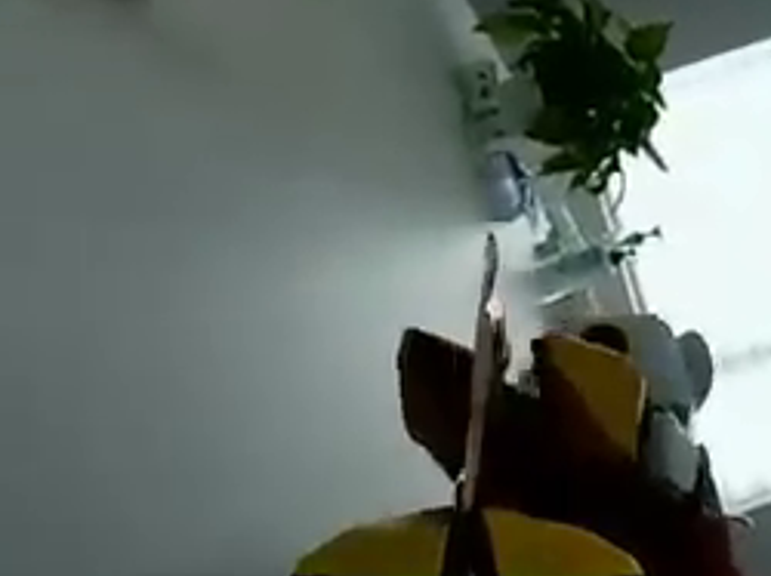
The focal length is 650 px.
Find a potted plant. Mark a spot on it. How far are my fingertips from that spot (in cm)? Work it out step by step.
Where the fingertips would meet: at (447, 462), depth ≈ 12.4 cm
Potted plant: at (587, 93), depth ≈ 106.5 cm
Forward = object depth - fingertip depth = 106.5 - 12.4 = 94.1 cm
Right of the fingertips ≈ 21.5 cm
Down from the fingertips ≈ -24.8 cm
Distance = √(forward² + right² + down²) = √(94.1² + 21.5² + (-24.8)²) = 99.7 cm
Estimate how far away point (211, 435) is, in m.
0.24
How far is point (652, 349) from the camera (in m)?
0.27
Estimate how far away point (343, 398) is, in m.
0.36
